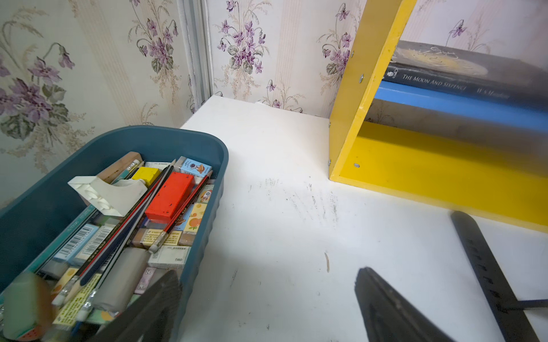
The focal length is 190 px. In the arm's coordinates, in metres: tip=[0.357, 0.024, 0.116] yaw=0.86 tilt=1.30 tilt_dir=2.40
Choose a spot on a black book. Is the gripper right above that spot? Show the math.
Black book: at (476, 75)
Where the gripper would land: (256, 329)
Offset right in the picture: about 0.232 m
Offset up in the picture: about 0.193 m
Picture right, in the arm's axes = (cos(yaw), sin(yaw)) = (cos(0.86), sin(0.86)) = (0.652, 0.758)
Picture up, in the arm's axes = (-sin(yaw), cos(yaw)) = (-0.758, 0.652)
Move = offset right * picture right + offset up * picture up = 0.232 * (0.652, 0.758) + 0.193 * (-0.758, 0.652) = (0.005, 0.302) m
Goal = tip + move = (0.357, 0.024) + (0.005, 0.302) = (0.362, 0.326) m
Distance to move = sqrt(0.005^2 + 0.302^2) = 0.302 m
Lined up (within 0.02 m)? 0.302 >= 0.02, so no
